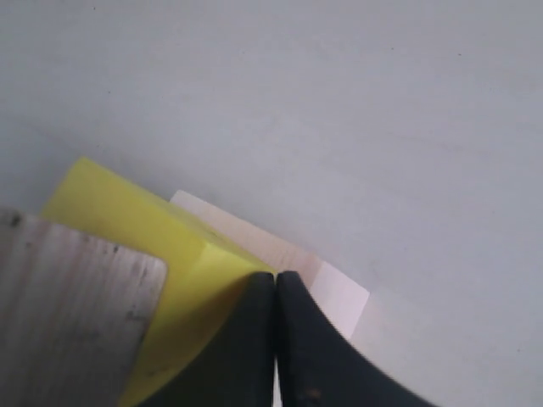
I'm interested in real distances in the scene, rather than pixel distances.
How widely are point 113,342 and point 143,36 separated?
0.33 metres

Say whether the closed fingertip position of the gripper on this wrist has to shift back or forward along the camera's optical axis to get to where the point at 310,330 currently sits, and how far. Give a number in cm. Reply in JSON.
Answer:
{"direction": "back", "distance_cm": 3.6}

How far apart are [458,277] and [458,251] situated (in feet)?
0.04

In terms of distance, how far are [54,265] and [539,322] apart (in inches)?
7.31

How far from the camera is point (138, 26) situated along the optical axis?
1.220 ft

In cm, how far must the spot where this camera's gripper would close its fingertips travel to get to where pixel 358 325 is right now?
10.3

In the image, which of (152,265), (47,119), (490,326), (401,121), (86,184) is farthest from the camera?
(47,119)

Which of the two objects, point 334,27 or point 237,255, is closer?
point 237,255

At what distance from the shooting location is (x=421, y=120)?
0.750 feet

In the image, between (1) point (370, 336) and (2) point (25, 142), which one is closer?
(1) point (370, 336)

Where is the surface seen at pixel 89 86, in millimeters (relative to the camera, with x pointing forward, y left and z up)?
(374, 160, 93)

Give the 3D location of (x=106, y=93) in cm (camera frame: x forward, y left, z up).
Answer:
(36.0, 14.0, 8.3)

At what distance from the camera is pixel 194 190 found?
0.927 feet

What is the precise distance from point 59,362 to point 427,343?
0.528ft

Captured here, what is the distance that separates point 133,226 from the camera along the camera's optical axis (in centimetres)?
11.1

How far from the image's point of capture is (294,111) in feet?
0.88

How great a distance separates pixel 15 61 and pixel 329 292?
17.35 inches

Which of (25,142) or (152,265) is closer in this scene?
(152,265)

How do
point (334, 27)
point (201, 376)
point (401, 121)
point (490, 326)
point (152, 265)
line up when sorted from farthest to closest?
1. point (334, 27)
2. point (401, 121)
3. point (490, 326)
4. point (152, 265)
5. point (201, 376)

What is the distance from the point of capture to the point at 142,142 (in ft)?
1.05

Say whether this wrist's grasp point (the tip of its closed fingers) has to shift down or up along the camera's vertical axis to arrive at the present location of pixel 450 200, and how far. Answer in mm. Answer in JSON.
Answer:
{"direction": "up", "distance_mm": 29}

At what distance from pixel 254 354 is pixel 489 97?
19.8cm

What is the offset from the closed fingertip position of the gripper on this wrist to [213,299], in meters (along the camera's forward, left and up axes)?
(-0.009, 0.017, 0.005)

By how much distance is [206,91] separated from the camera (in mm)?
309

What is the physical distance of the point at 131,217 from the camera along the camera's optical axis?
113 millimetres

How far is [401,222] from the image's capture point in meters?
0.21

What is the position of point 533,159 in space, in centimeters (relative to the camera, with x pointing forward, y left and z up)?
(19.8, -12.4, 1.4)
